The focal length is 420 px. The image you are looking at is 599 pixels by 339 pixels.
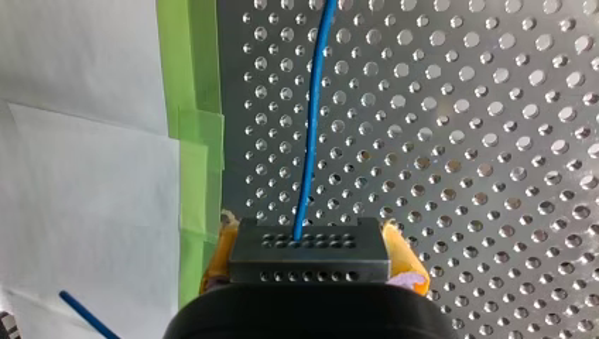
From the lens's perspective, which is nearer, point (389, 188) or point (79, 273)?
point (389, 188)

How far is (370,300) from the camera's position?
8.0cm

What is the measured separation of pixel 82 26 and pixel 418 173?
293 mm

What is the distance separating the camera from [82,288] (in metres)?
0.468

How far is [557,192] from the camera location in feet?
0.890

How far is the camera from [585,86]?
0.248m

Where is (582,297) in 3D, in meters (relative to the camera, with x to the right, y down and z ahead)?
(0.189, 0.078, 0.286)

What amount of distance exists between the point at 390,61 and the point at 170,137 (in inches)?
7.41

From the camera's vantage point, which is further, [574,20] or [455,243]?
[455,243]

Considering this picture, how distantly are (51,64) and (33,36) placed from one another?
2.9cm

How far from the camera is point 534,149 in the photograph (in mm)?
267

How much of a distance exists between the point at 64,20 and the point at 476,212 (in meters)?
0.359

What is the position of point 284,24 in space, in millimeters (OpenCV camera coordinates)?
(-12, -108, 294)

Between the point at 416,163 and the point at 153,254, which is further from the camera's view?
the point at 153,254

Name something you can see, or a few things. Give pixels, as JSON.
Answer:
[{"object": "blue cable", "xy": [311, 127]}]

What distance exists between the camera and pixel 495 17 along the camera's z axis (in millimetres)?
253

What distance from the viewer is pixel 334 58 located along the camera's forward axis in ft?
0.950

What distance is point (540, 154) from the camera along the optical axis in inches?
10.55
